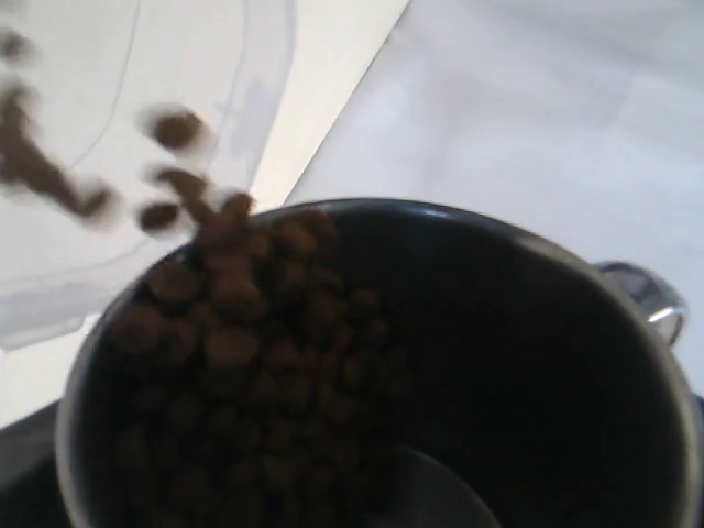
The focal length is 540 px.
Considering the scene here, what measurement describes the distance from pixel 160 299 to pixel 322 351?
1.35 inches

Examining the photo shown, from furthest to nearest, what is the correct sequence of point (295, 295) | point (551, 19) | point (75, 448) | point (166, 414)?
point (551, 19) → point (295, 295) → point (166, 414) → point (75, 448)

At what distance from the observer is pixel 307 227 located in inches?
4.25

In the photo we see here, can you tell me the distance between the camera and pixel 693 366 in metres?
0.375

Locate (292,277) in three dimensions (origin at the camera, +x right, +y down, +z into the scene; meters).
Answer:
(-0.012, 0.007, 0.106)

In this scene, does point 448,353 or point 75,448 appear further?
point 448,353

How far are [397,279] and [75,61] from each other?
8.94 inches

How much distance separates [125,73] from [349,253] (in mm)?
234

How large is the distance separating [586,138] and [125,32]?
1.139 feet

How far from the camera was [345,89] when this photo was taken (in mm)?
509

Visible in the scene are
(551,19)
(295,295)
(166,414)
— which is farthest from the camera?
(551,19)

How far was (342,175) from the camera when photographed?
51.2 centimetres

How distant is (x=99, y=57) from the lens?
274 mm

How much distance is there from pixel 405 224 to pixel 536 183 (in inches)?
14.55

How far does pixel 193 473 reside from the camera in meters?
0.088

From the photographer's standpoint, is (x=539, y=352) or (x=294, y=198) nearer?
(x=539, y=352)

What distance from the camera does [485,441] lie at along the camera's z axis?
0.234ft

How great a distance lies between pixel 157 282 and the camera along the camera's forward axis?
89 mm

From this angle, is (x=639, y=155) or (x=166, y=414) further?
(x=639, y=155)

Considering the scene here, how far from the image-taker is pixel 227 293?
95 mm

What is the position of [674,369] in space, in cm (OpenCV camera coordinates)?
(4.8, 1.9, 8.1)

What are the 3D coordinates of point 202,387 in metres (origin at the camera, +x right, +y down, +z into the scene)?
(-0.025, 0.025, 0.092)

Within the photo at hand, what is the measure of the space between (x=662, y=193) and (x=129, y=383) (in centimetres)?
42.7
